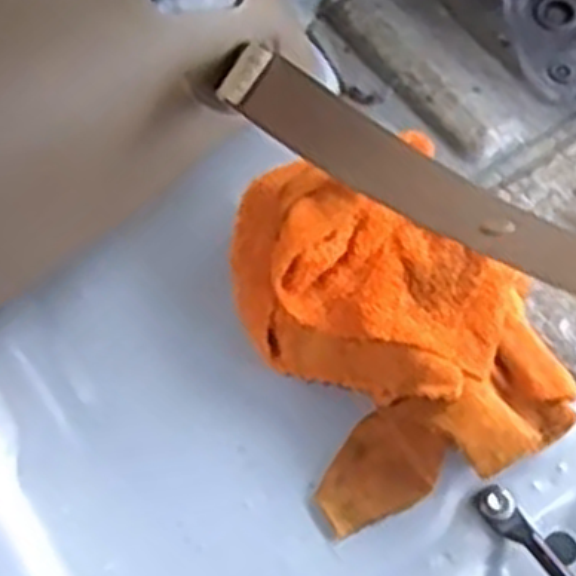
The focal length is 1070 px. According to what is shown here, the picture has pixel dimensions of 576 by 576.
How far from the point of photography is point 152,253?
0.777 meters

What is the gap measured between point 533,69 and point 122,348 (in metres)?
0.423

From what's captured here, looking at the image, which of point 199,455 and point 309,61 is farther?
point 309,61

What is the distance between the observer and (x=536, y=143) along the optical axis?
876 mm

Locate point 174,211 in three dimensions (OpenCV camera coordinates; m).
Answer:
(-0.084, -0.056, 0.790)

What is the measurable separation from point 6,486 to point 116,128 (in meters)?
0.268

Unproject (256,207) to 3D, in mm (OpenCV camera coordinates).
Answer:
(-23, -56, 761)

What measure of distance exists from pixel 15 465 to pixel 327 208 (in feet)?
0.911

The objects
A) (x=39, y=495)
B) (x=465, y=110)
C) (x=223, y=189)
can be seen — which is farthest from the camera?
(x=465, y=110)

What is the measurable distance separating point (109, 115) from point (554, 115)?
1.190 feet

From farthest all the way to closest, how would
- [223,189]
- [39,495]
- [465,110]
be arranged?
[465,110] → [223,189] → [39,495]

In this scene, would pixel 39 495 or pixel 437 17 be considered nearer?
pixel 39 495

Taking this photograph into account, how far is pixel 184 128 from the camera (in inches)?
31.57

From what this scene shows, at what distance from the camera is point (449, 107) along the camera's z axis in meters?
0.888

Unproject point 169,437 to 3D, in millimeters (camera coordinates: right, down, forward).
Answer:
(-81, 103, 727)

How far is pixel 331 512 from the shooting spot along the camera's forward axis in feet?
2.328

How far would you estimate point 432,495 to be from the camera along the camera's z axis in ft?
2.362

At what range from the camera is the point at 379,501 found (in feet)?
2.334

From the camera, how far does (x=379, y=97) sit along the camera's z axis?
2.925 feet

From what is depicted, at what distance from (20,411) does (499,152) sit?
0.425 m

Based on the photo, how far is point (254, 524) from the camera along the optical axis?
27.65 inches

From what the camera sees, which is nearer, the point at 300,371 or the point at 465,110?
the point at 300,371

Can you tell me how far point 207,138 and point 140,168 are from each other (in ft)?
0.185
